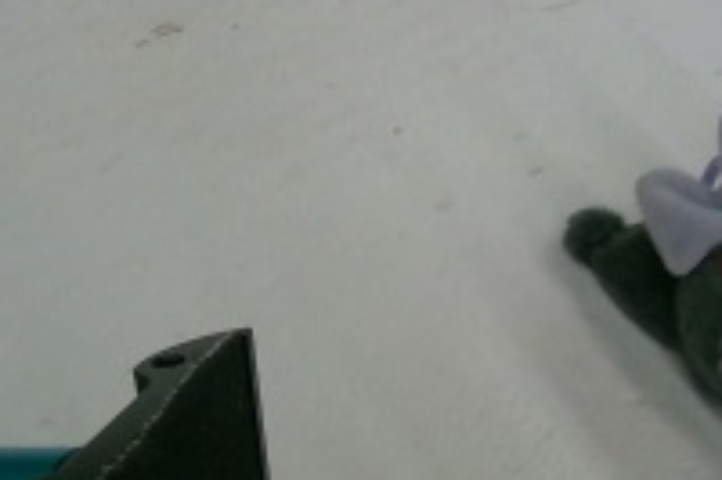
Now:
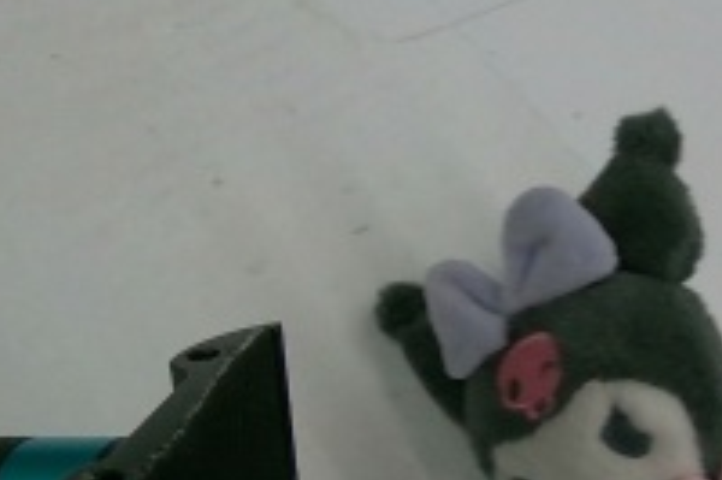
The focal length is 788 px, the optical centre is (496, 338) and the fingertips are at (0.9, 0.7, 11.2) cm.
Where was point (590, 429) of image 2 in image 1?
out of view
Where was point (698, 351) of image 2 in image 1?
out of view
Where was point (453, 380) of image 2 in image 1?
[669, 281]
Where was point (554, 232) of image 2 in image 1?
out of view
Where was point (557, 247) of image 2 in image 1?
out of view
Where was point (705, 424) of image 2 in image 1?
out of view
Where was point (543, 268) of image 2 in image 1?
out of view
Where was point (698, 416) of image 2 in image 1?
out of view
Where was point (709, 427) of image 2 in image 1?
out of view
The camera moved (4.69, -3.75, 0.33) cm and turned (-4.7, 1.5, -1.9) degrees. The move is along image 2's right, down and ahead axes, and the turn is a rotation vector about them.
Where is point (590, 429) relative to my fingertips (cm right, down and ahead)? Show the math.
Same point in image 1: out of view, so can't triangulate
Depth ~ 16.1 cm
Right of the camera = (x - centre x) * depth / focal length = (590 - 496) * 16.1 / 788 = 1.9 cm
Down from the camera = (y - centre y) * depth / focal length = (429 - 338) * 16.1 / 788 = 1.9 cm
Offset = (right, down, depth) - fingertips = (1.9, 1.9, 16.1) - (0.9, 0.7, 11.2) = (1.0, 1.2, 4.9) cm
If I closed now, would that point be between the fingertips? no
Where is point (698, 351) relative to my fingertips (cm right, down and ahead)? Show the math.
Same point in image 1: out of view, so can't triangulate
Depth ~ 16.5 cm
Right of the camera = (x - centre x) * depth / focal length = (698 - 496) * 16.5 / 788 = 4.2 cm
Down from the camera = (y - centre y) * depth / focal length = (351 - 338) * 16.5 / 788 = 0.3 cm
Offset = (right, down, depth) - fingertips = (4.2, 0.3, 16.5) - (0.9, 0.7, 11.2) = (3.3, -0.4, 5.3) cm
If I closed now, would that point be between the fingertips? no
